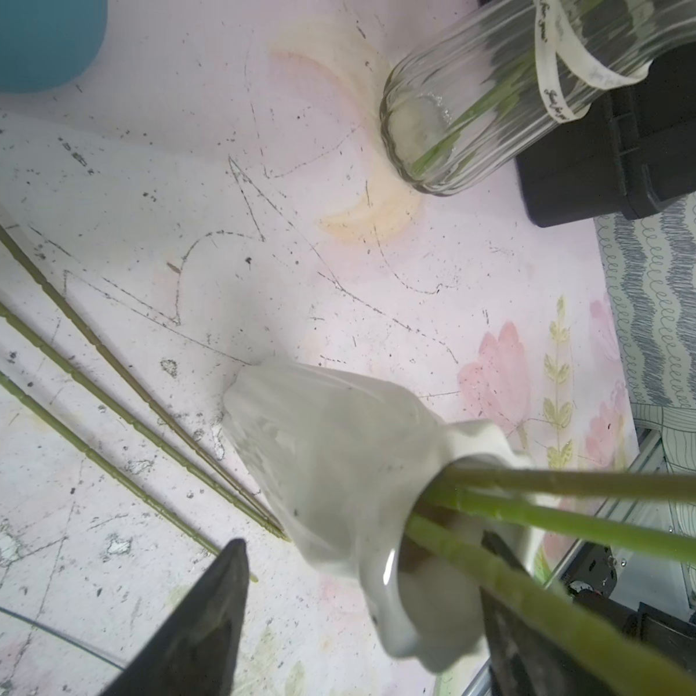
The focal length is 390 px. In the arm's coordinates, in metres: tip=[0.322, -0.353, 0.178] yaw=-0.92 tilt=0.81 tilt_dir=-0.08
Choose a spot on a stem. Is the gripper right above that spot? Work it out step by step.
Stem: pixel (575, 624)
Going straight down, the gripper lands at: (364, 559)
Gap right in the picture: about 0.009 m
Gap up in the picture: about 0.005 m, after correcting for the viewing angle (in raw pixels, the point is below the landing spot)
Picture right, in the arm's axes = (cos(yaw), sin(yaw)) = (cos(-0.92), sin(-0.92)) = (0.606, -0.796)
Picture up, in the arm's axes = (-sin(yaw), cos(yaw)) = (0.796, 0.606)
Move = gap right * picture right + gap up * picture up = 0.009 * (0.606, -0.796) + 0.005 * (0.796, 0.606) = (0.009, -0.004) m
Goal = tip + move = (0.322, -0.353) + (0.009, -0.004) = (0.331, -0.357) m
Length of the move = sqrt(0.009^2 + (-0.004)^2) = 0.010 m
Lined up (within 0.02 m)? 0.010 < 0.02, so yes
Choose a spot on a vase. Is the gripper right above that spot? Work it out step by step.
Vase: pixel (466, 109)
Going straight down, the gripper lands at: (364, 559)
Gap right in the picture: about 0.133 m
Gap up in the picture: about 0.203 m
Picture right, in the arm's axes = (cos(yaw), sin(yaw)) = (cos(-0.92), sin(-0.92)) = (0.606, -0.796)
Picture up, in the arm's axes = (-sin(yaw), cos(yaw)) = (0.796, 0.606)
Move = gap right * picture right + gap up * picture up = 0.133 * (0.606, -0.796) + 0.203 * (0.796, 0.606) = (0.242, 0.017) m
Goal = tip + move = (0.322, -0.353) + (0.242, 0.017) = (0.564, -0.336) m
Length of the move = sqrt(0.242^2 + 0.017^2) = 0.243 m
Lined up (within 0.02 m)? 0.243 >= 0.02, so no
